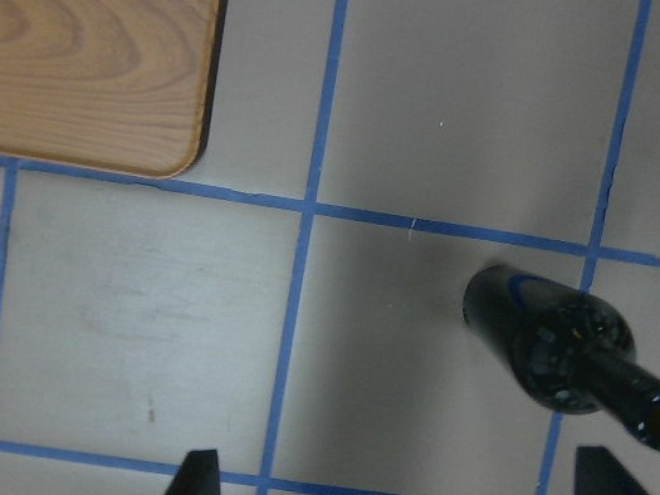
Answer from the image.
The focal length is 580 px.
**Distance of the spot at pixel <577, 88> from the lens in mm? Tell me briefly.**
About 467 mm from the camera.

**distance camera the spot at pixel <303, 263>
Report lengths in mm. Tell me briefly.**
Approximately 483 mm.

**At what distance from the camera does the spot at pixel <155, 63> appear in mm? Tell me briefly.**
465 mm, roughly.

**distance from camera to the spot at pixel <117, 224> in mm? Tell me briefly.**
Looks like 480 mm.

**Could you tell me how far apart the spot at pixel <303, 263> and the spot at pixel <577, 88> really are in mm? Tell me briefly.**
Roughly 266 mm in a straight line.

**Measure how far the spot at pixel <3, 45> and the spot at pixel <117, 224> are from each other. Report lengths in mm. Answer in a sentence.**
It comes to 164 mm.

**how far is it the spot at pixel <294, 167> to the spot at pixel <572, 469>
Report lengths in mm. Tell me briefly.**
Straight line: 355 mm.

